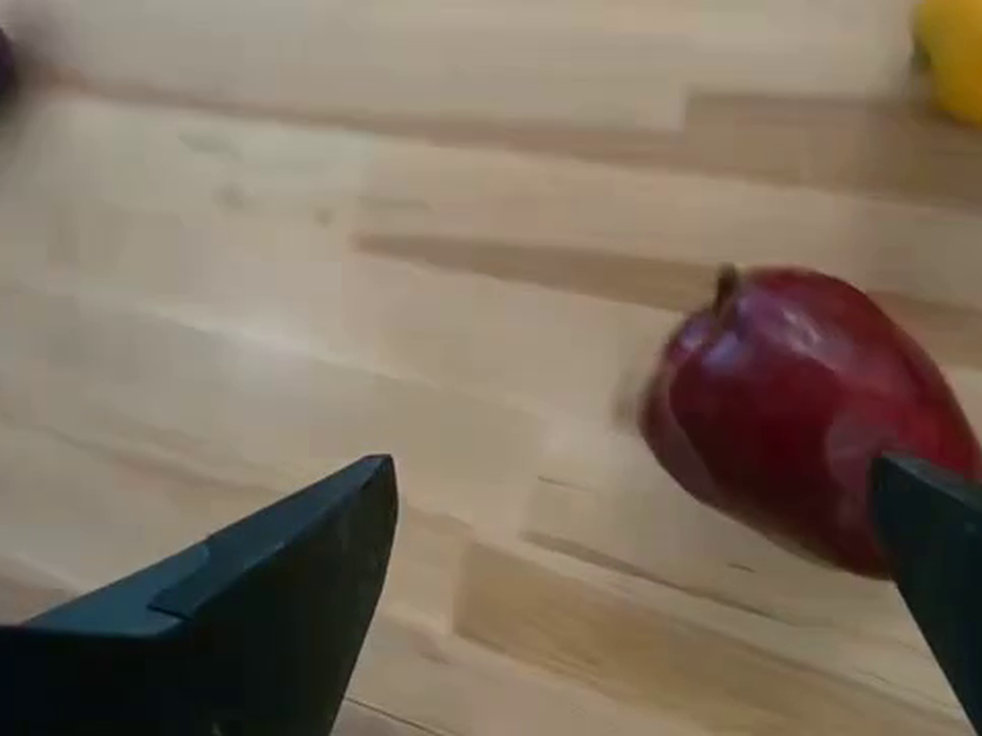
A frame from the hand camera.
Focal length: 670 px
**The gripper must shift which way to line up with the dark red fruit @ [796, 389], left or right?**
right

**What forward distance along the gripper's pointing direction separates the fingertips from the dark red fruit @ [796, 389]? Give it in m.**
0.040 m

